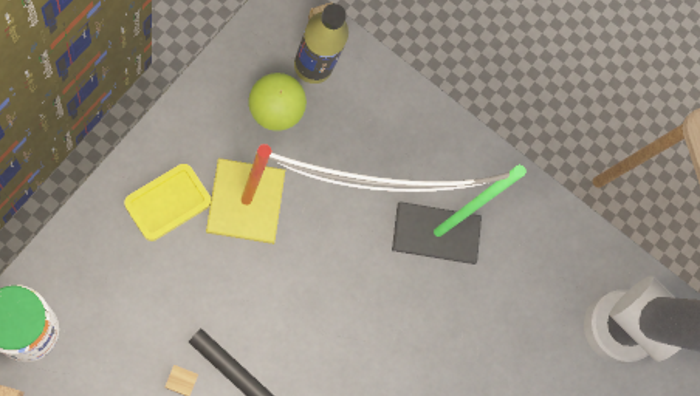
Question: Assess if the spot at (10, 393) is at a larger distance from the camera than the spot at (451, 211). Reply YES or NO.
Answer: NO.

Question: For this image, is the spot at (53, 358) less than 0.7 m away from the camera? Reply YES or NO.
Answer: NO.

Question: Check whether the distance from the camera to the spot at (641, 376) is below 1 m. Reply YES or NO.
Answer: NO.

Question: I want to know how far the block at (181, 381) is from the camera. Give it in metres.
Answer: It's 1.30 m away.

